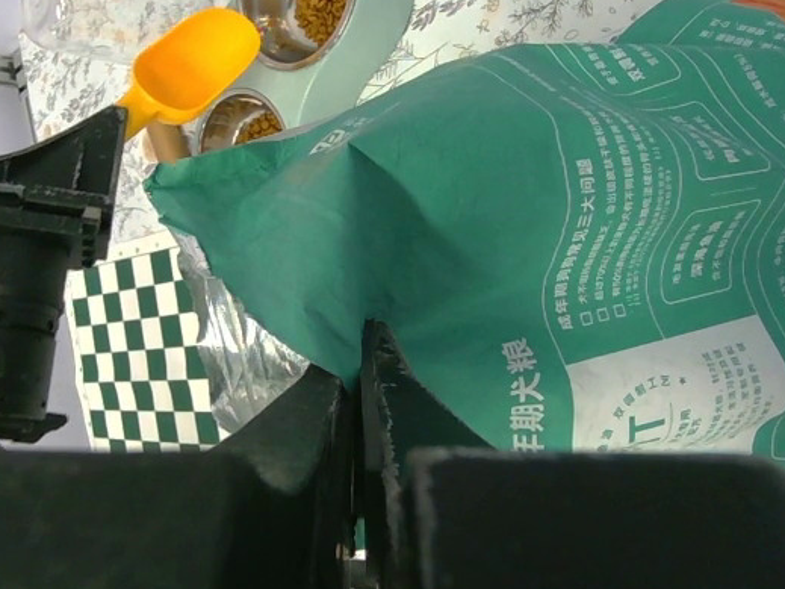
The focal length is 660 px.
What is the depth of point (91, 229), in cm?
38.7
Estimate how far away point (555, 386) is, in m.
0.157
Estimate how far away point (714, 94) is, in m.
0.186
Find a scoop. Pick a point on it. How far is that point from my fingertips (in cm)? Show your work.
Where the fingertips would meet: at (359, 333), depth ≈ 14.9 cm
Scoop: at (198, 56), depth ≈ 48.9 cm
Forward = object depth - fingertip depth = 48.9 - 14.9 = 34.0 cm
Right of the fingertips ≈ -12.2 cm
Down from the fingertips ≈ -16.5 cm
Distance = sqrt(forward^2 + right^2 + down^2) = sqrt(34.0^2 + (-12.2)^2 + (-16.5)^2) = 39.7 cm
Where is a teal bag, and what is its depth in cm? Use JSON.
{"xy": [652, 229], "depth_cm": 16.2}
